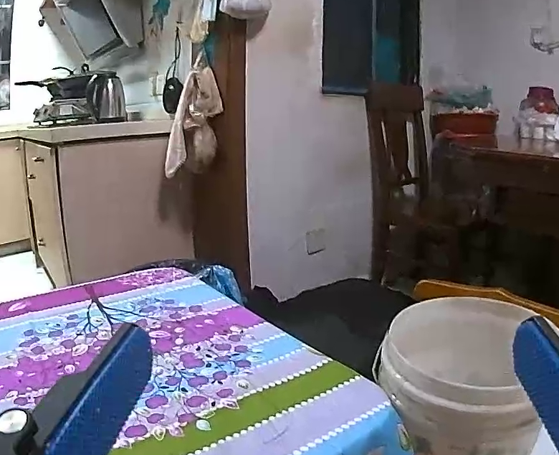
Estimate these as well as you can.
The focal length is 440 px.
Does the point at (112, 253) sit beyond the 2.2ft mark from the camera? (yes/no) -> Yes
How much distance lies between the point at (180, 3) and the point at (481, 453), point to point? Tell me briefly. -> It comes to 5.9ft.
Give me the difference in range between the point at (397, 125) and the point at (180, 3), the first being farther. Tell me briefly. -> 0.9ft behind.
So how far away from us is the point at (443, 442) in this picture? Tell me briefly. -> Its depth is about 1.4ft.
Checking: how far is the point at (248, 141) from my camera right now? Tell me briefly. -> Around 4.7ft.
